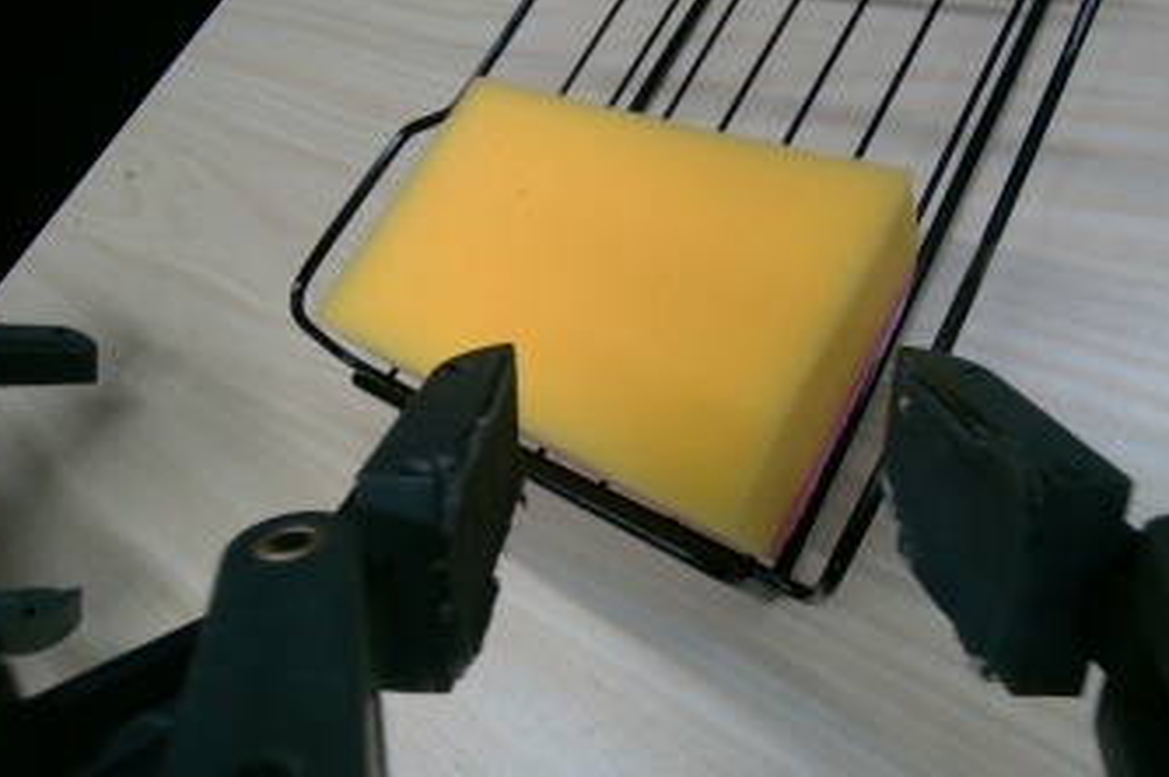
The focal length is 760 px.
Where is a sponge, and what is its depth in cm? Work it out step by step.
Pixel: (680, 260)
Opposite edges: (542, 442), (703, 131)
Size in the image = sqrt((703 - 542)^2 + (442 - 131)^2) = 350 px
Physical size: about 6.7 cm
Distance = focal length * physical size / size in the image = 760 * 6.7 / 350 = 14.5 cm
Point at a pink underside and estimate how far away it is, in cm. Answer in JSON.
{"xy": [890, 320], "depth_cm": 14.4}
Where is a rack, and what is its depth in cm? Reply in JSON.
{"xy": [869, 8], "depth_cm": 23.0}
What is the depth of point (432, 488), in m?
0.068
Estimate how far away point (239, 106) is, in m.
0.340
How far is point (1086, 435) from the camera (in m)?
0.163
